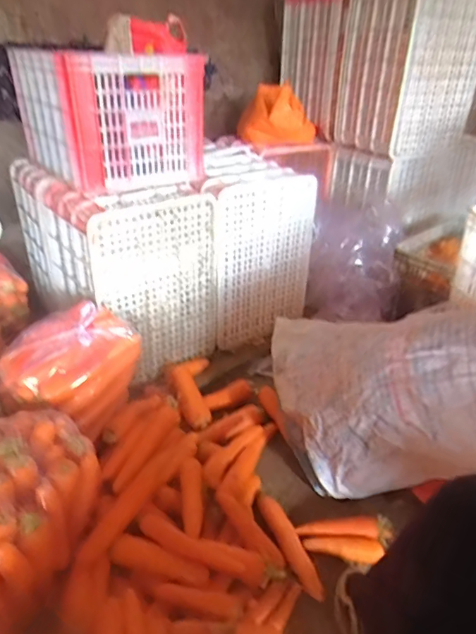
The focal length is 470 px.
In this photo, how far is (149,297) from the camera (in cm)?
126.6

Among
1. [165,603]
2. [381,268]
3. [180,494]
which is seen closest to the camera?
[165,603]

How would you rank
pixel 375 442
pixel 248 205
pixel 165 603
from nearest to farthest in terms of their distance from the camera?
pixel 165 603
pixel 375 442
pixel 248 205

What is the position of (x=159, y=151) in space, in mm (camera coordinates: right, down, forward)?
(-213, -445, 1279)

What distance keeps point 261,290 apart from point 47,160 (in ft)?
2.478

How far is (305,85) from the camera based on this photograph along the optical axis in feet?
7.877

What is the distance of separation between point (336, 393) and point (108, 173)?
31.05 inches

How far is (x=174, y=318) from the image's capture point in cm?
136.1

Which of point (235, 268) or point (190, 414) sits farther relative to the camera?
point (235, 268)

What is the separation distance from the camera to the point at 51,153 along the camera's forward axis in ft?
4.445

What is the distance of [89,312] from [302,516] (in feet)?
2.356

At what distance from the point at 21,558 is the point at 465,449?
712 mm

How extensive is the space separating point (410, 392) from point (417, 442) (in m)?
0.106

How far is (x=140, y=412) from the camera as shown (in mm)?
1157

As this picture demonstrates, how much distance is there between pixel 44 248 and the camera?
56.19 inches

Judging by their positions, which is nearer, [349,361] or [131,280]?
[349,361]

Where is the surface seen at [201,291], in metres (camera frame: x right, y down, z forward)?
(-0.107, -0.074, 1.377)

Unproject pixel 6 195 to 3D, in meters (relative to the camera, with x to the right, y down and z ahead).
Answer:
(-0.868, -0.455, 1.777)

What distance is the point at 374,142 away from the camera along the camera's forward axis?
1.927 m

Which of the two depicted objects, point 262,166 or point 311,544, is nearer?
point 311,544

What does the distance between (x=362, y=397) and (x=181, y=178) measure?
0.820 meters

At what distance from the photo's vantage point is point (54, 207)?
48.59 inches

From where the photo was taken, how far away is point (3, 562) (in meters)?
0.670
